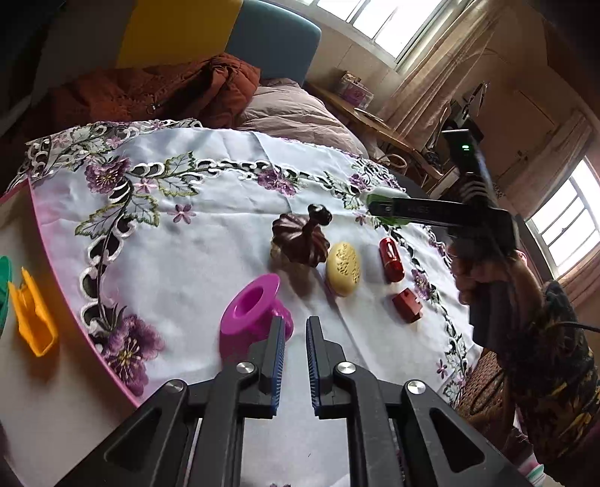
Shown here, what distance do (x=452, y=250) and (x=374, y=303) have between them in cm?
11.1

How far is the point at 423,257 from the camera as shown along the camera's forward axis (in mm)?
395

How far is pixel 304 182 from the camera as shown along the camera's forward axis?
343 mm

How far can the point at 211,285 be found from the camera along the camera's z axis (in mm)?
184

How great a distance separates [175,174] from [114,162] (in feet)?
0.300

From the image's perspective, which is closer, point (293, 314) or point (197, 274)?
point (197, 274)

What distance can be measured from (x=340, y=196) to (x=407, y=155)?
1552 millimetres

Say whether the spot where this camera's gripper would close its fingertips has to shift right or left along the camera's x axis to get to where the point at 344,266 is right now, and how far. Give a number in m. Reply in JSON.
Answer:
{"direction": "right", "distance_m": 0.052}

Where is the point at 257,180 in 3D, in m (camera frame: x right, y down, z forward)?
(-0.051, -0.110, 0.294)

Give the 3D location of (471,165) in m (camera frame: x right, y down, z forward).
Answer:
(0.157, -0.085, 0.146)

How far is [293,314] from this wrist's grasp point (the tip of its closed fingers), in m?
0.075

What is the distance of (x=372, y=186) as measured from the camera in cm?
46.6

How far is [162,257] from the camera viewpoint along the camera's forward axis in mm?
174

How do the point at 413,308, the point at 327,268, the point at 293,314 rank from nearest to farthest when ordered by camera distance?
the point at 293,314
the point at 327,268
the point at 413,308

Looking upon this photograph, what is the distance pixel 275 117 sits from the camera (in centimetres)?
50.8

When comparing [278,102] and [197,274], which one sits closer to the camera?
[197,274]

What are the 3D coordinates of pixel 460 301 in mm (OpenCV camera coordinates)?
(170, 41, 190)

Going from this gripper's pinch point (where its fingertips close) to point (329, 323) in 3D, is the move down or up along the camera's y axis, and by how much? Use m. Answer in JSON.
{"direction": "down", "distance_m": 0.025}

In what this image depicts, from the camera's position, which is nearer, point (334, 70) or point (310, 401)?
point (310, 401)

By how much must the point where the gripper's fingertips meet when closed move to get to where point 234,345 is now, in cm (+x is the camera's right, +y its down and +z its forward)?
(-4.1, 2.2, 1.7)

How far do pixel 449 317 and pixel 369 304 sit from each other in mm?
195

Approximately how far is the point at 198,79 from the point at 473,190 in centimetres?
62.8

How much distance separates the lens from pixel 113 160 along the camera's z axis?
0.203m

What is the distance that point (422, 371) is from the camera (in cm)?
23.0

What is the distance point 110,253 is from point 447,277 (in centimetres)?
53.8

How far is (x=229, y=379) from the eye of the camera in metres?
0.065

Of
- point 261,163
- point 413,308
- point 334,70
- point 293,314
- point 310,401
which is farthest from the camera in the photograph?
point 334,70
